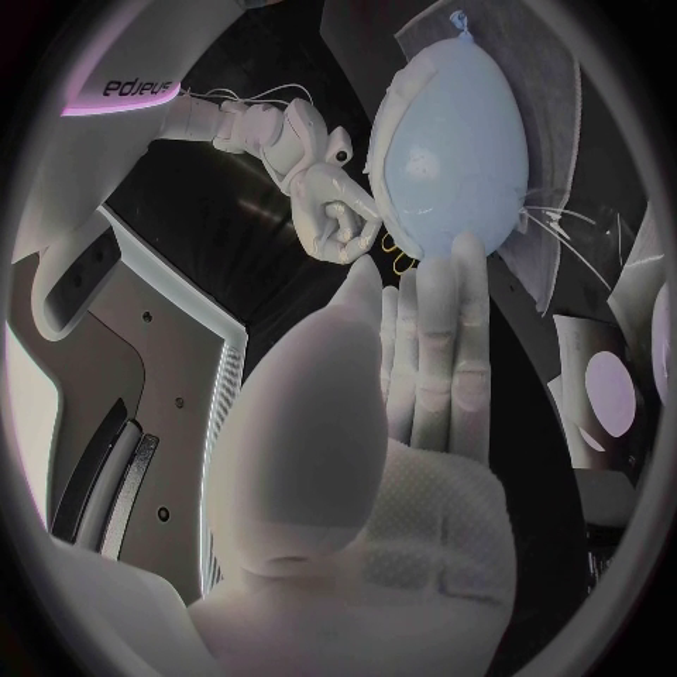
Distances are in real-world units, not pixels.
Measured point to point, the spot at (x=356, y=189) and the spot at (x=260, y=319) are 165.2cm apart.
The camera is separated from the spot at (x=181, y=210) by 92.7cm.
The distance from the camera to the spot at (x=263, y=172) is 86.3cm.
